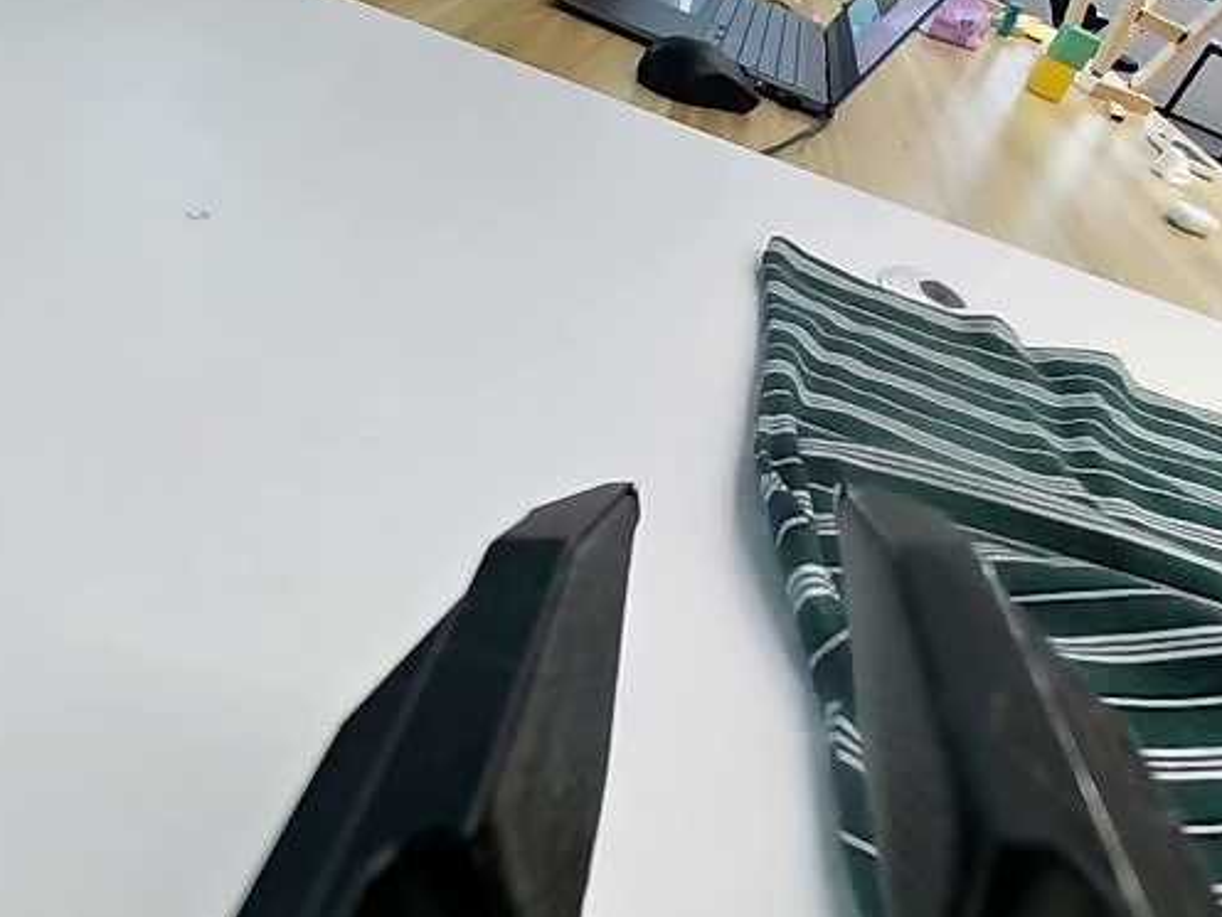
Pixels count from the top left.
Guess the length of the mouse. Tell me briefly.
Physically, the mouse is about 81 mm in length.
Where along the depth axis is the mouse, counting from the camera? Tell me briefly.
The camera depth at the mouse is 511 mm.
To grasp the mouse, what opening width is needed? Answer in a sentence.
The physical width of the mouse comes out to 44 mm.
